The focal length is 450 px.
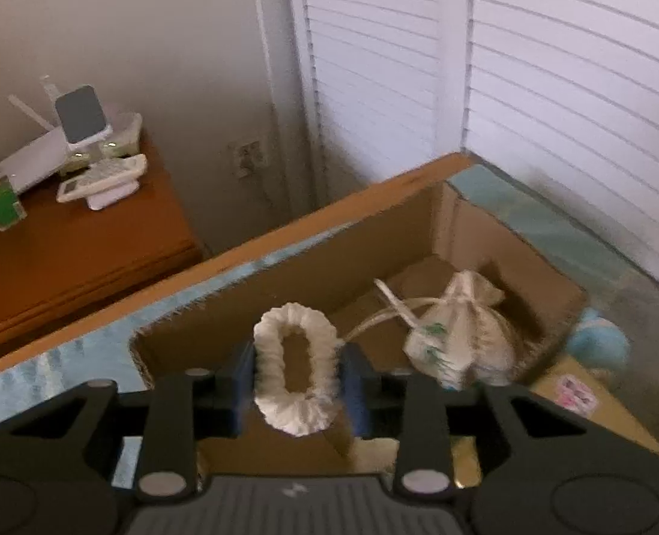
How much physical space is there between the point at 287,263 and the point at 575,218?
29.2cm

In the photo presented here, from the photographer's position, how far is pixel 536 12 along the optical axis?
12.31 inches

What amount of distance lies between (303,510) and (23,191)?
2.308 feet

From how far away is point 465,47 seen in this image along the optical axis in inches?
15.85

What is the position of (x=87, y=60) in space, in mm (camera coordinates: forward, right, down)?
(633, -416, -358)

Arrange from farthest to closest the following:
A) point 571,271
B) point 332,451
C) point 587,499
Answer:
point 571,271
point 332,451
point 587,499

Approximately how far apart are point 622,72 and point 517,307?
0.205m

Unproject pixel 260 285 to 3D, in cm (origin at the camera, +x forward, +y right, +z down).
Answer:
(25.9, -4.0, 1.1)

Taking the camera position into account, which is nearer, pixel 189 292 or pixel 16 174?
pixel 189 292

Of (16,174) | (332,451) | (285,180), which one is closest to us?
(332,451)

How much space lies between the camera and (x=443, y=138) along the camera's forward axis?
50.3 centimetres

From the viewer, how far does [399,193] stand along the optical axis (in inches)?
16.12

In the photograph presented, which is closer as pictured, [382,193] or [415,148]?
[382,193]

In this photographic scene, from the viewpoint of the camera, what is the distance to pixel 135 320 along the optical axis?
323mm

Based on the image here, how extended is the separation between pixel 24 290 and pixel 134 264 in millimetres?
149

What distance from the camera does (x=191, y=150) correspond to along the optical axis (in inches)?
33.61

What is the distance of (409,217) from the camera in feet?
0.999

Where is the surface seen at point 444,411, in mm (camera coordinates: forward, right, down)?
(85, 23, 29)

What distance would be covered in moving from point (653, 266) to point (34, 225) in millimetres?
730

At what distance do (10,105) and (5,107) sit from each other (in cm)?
1.1

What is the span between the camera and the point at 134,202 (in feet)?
1.788

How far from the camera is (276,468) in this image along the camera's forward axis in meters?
0.228

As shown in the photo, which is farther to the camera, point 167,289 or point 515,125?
point 515,125
